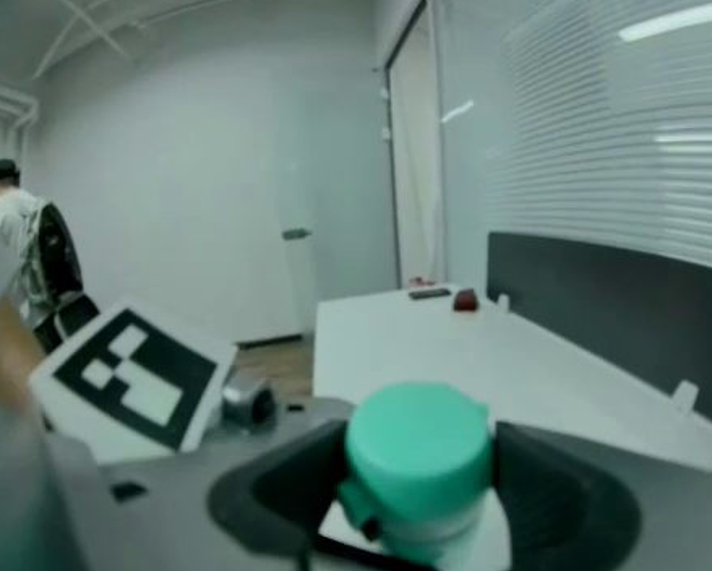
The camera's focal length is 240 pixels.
Query: What's the camera depth reading for the point at (391, 279) (millimeters)? Number only.
Result: 2183
Query: Looking at this photo, would you say the point at (430, 359) is nearer to the camera than the point at (422, 304)? Write 1 for yes and 0 for no.
Result: 1
Query: Compared with the point at (609, 289), is the point at (532, 119) farther from the camera? Write 1 for yes and 0 for no.
Result: 1
Query: Straight-line distance, the point at (613, 356) to the point at (255, 197) (millimeters)? Number only.
Result: 2403
Query: Is it the point at (255, 197) or the point at (613, 356) that's closer to the camera?
Result: point at (613, 356)
